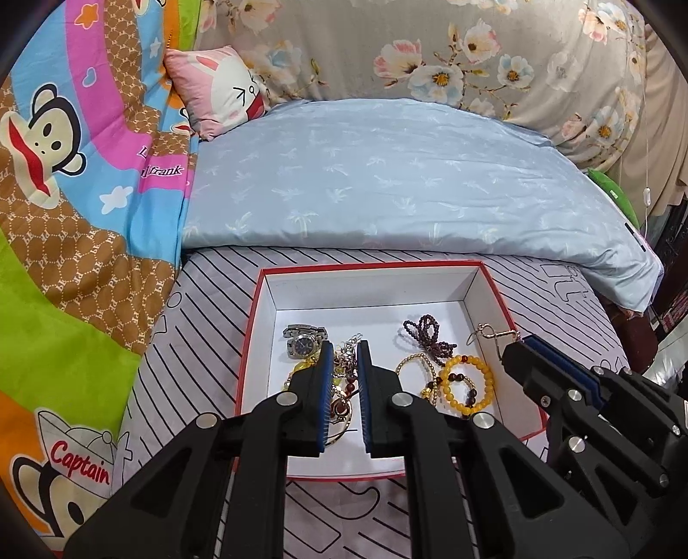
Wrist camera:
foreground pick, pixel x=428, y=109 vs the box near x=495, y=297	box near x=495, y=297
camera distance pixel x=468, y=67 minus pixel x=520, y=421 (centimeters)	50.7
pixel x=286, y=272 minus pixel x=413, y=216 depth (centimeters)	-10.8
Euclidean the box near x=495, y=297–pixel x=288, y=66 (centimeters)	101.7
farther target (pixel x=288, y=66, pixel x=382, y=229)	pixel x=288, y=66
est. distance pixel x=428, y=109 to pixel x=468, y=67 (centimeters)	26.3
